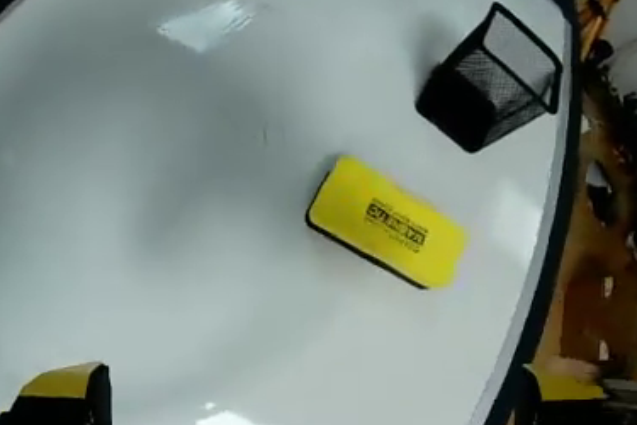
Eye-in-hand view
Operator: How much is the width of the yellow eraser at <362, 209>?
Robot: 5.3 centimetres
